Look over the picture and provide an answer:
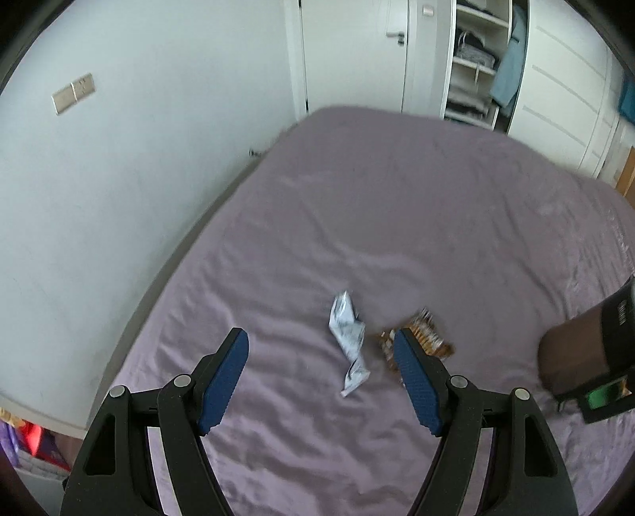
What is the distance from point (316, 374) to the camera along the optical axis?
27.8 cm

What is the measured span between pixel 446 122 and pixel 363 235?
79.9 centimetres

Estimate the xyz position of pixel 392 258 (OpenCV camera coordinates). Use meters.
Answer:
(0.115, -0.014, 0.362)

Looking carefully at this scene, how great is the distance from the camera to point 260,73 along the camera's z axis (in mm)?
1134

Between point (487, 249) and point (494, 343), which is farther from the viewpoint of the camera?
point (487, 249)

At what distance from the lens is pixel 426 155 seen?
0.572m

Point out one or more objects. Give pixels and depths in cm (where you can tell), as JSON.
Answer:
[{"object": "green tray", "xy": [603, 397]}, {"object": "crumpled white wrapper", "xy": [348, 342], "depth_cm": 27.7}, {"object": "dark cylindrical container", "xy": [584, 349]}, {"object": "brown-gold packet", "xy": [428, 337], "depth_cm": 28.1}]

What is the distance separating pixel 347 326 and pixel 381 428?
0.133 metres

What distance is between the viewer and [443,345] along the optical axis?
0.906ft

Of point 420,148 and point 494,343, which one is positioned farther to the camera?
point 420,148

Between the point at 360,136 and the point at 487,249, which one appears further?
the point at 360,136

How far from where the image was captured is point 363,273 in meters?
0.347

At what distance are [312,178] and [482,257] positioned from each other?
376 millimetres

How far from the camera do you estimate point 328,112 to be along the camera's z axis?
0.810 meters

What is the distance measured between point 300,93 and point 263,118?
1.731 ft

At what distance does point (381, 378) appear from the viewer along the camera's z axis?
27.1cm

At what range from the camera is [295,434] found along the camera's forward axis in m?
0.229

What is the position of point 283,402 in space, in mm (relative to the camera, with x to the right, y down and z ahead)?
(-40, 159, 255)
